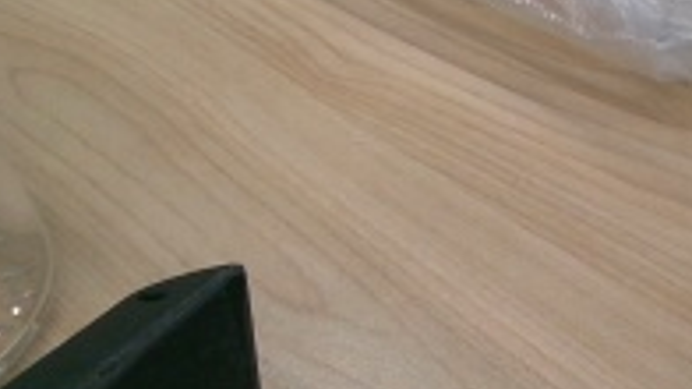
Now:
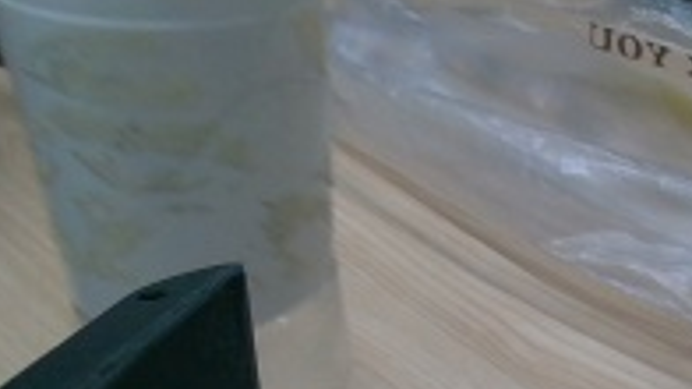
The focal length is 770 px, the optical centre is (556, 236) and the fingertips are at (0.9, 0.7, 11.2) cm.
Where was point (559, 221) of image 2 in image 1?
out of view
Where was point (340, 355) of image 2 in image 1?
[53, 48]
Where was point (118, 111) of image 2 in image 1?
out of view
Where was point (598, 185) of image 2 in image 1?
out of view
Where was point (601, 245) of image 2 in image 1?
out of view
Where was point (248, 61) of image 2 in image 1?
out of view
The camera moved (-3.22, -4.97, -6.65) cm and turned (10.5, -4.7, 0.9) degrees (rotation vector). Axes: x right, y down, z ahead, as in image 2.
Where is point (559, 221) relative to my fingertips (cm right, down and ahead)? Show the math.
Same point in image 1: out of view, so can't triangulate
Depth: about 30.6 cm
Right of the camera = (x - centre x) * depth / focal length = (559 - 556) * 30.6 / 770 = 0.1 cm
Down from the camera = (y - centre y) * depth / focal length = (221 - 236) * 30.6 / 770 = -0.6 cm
From the fingertips = (right, down, depth) - fingertips = (0.1, -0.6, 30.6) - (0.9, 0.7, 11.2) = (-0.8, -1.3, 19.4) cm
Would the fingertips close on that exact spot? no
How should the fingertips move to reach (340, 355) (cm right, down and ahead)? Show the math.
Same point in image 1: (53, 48)
Lens distortion: small
Without the rotation = (53, 48) rotated by (-10.5, 4.7, -0.9) degrees = (148, 205)
Disparity in x = 148 - 340 = -192 px
Pixels from centre = 148 - 556 = -408 px
Depth = (focal length * move right - pixels from centre * move ahead) / disparity = (770 * (-3.22) - (-408) * (-6.65)) / (-192) = (-2479.4 - 2713.2) / (-192) = -5192.6 / (-192) = 27.0 cm
Right of the camera = (x - centre x) * depth / focal length = (340 - 556) * 27.0 / 770 = -7.6 cm
Down from the camera = (y - centre y) * depth / focal length = (355 - 236) * 27.0 / 770 = 4.2 cm
From the fingertips = (right, down, depth) - fingertips = (-7.6, 4.2, 27.0) - (0.9, 0.7, 11.2) = (-8.5, 3.5, 15.8) cm
Would the fingertips close on that exact spot? no
